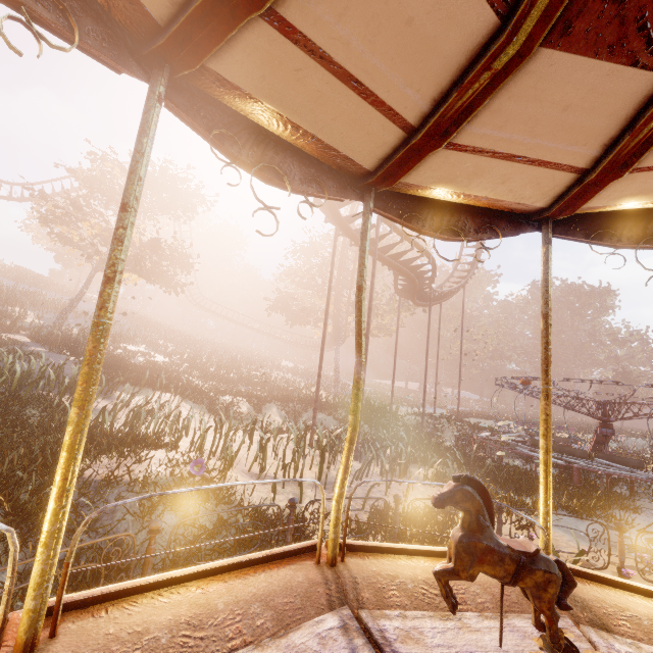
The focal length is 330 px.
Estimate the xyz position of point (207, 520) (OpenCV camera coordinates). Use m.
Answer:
(-2.23, 3.65, 6.14)

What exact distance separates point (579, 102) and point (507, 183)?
0.84 metres

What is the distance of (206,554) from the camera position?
215 inches

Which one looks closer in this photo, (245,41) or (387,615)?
(245,41)

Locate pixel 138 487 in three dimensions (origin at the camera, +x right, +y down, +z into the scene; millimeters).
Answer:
(-3554, 3034, 6164)

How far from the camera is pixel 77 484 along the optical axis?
589 cm

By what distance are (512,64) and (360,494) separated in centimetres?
907

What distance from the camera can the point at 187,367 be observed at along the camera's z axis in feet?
85.6

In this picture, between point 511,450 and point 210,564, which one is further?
point 511,450

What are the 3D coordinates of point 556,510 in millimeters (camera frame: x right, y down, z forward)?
(6271, 5019, 8898)

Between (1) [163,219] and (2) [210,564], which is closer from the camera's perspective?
(2) [210,564]

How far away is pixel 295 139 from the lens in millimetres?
2836

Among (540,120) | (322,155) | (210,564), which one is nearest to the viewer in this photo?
(540,120)

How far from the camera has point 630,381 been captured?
48.0 metres

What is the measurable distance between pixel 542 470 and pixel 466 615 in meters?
1.40

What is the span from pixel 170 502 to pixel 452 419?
85.2ft

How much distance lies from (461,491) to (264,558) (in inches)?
63.9

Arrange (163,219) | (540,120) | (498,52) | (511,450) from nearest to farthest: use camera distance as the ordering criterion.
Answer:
(498,52)
(540,120)
(511,450)
(163,219)

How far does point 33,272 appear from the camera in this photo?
171ft

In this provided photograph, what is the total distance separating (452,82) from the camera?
2.02 meters

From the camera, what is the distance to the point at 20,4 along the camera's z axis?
169 centimetres

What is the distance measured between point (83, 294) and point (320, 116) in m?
29.2

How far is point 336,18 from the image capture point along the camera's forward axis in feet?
5.67
